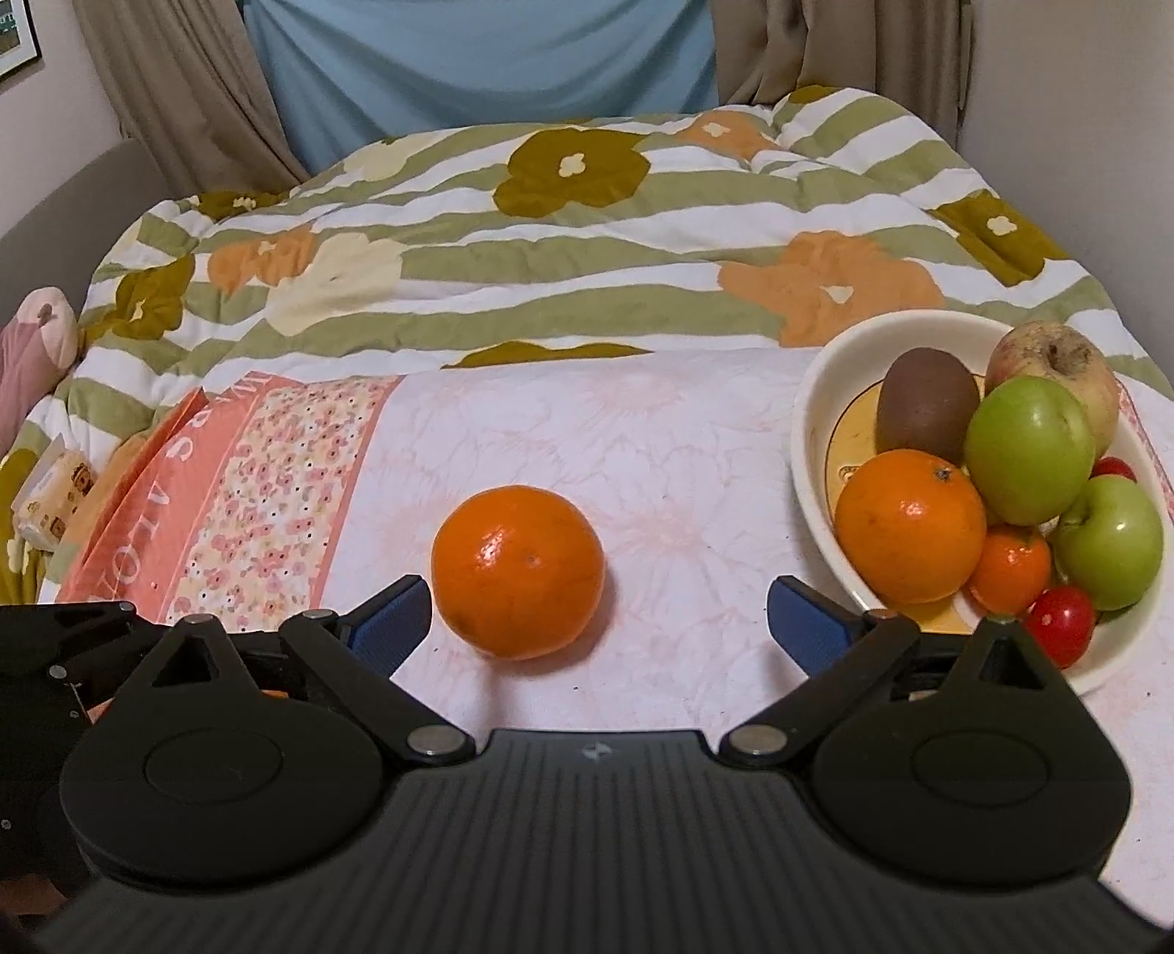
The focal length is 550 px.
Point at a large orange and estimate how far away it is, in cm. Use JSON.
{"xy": [515, 555], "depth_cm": 17.6}
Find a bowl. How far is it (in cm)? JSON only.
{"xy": [845, 372], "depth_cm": 23.8}
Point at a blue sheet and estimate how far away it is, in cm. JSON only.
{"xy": [356, 74], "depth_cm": 108.1}
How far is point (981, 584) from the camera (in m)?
0.165
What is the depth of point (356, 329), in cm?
68.6
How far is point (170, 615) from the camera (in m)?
0.224
